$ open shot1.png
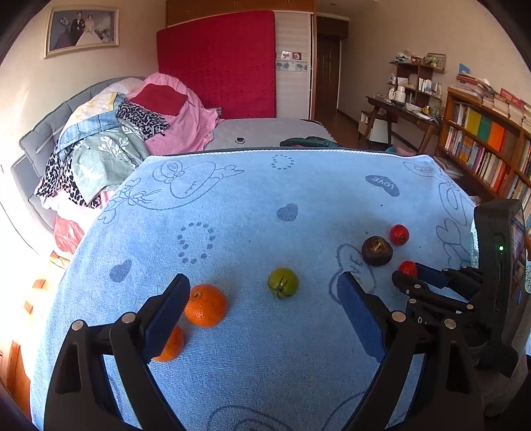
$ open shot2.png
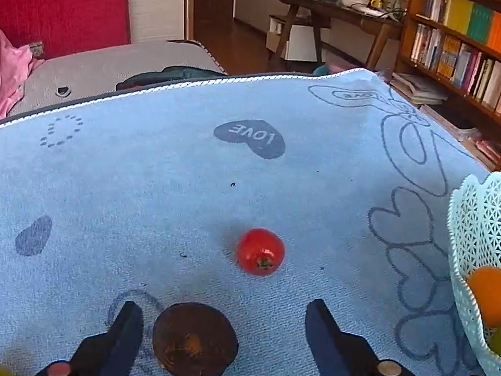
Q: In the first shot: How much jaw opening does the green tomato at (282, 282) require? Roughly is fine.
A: 28 mm
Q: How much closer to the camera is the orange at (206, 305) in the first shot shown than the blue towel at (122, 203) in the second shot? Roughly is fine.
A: 84 mm
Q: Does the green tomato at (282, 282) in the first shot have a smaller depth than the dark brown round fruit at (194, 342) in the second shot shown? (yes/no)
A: no
